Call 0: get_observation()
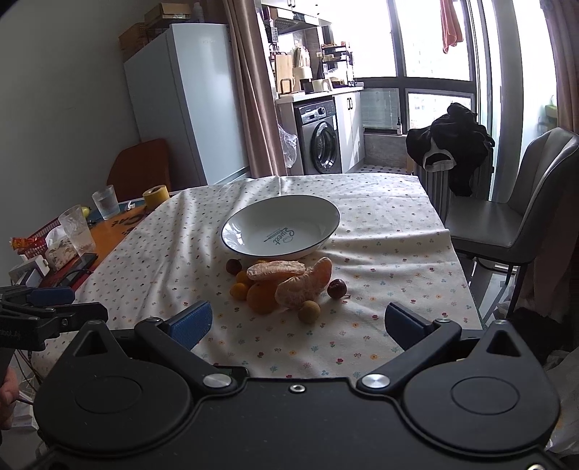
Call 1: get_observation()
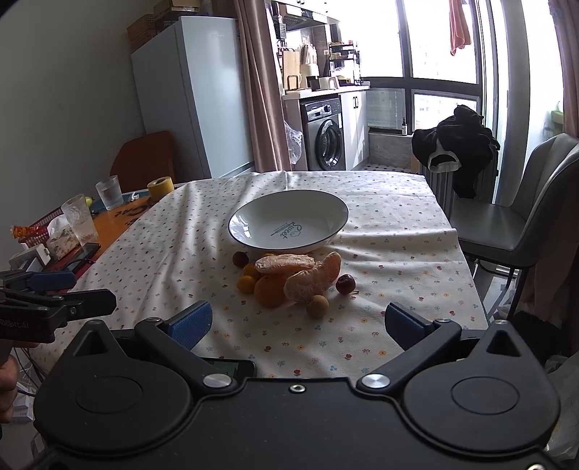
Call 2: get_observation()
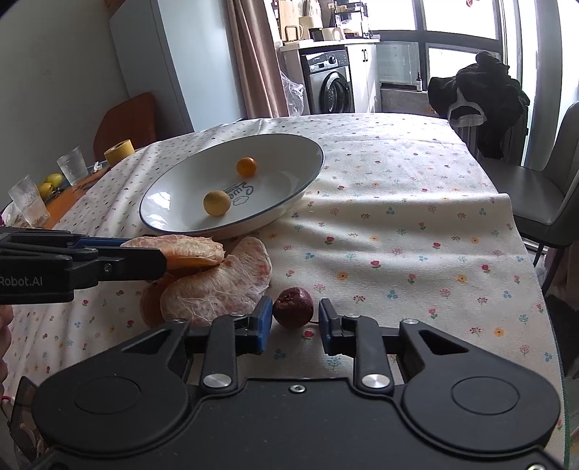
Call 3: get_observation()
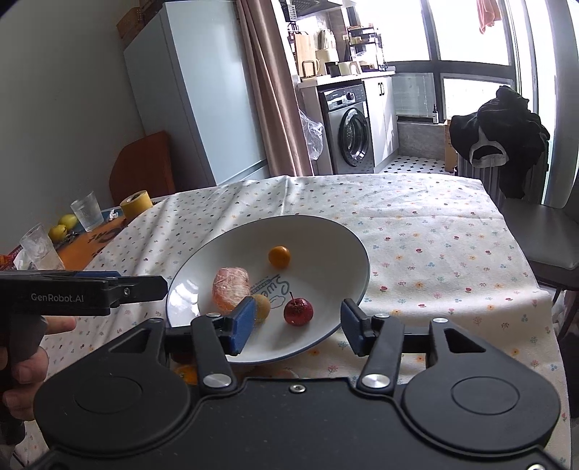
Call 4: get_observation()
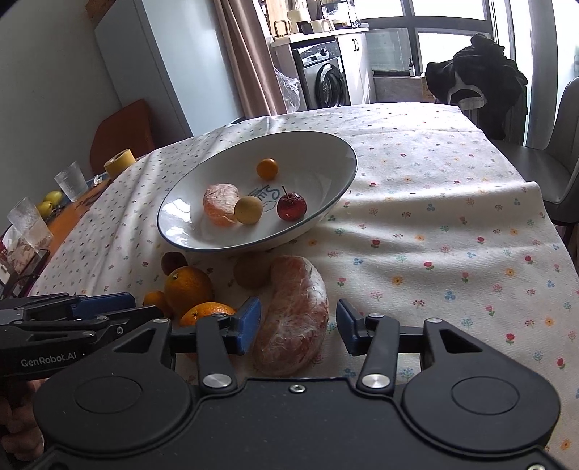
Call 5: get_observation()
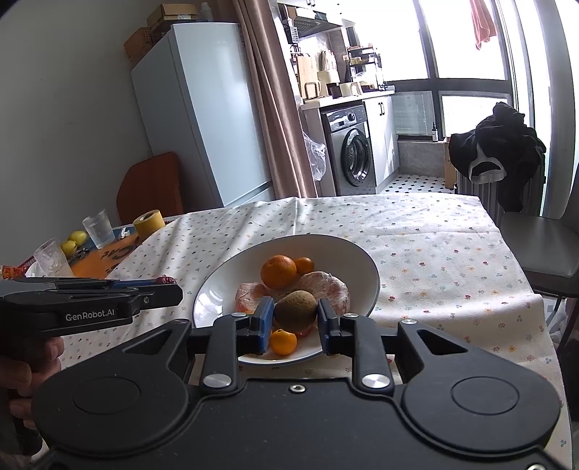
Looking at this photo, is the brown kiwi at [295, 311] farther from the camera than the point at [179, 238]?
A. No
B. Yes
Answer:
A
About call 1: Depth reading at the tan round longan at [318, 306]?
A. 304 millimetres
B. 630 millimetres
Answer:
A
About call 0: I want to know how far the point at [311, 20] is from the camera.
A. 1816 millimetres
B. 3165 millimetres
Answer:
A
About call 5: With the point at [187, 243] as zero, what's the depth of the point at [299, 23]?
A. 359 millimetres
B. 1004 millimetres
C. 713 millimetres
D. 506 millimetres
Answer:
B
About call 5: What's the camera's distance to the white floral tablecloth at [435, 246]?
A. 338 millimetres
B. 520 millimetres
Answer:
A
